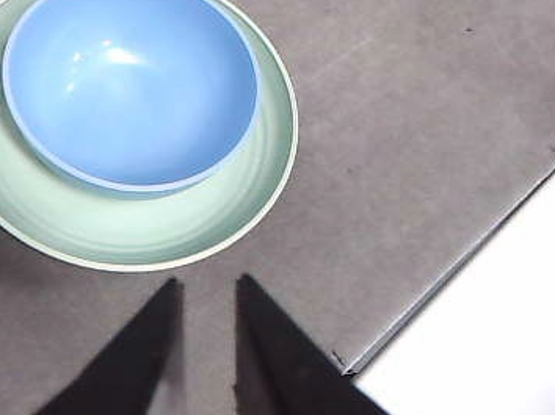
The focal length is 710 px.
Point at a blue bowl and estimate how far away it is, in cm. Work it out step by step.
Position in the image: (130, 75)
Edges: (3, 83), (257, 83)
Apparent span = 257 - 3 = 254 px
Real span ≈ 14.1 cm
Distance from the camera = focal length * real span / apparent span = 710 * 14.1 / 254 = 39.4 cm
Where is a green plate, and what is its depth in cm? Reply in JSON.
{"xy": [85, 227], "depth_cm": 38.1}
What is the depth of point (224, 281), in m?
0.396
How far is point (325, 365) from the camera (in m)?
0.090
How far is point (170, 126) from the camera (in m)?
0.419
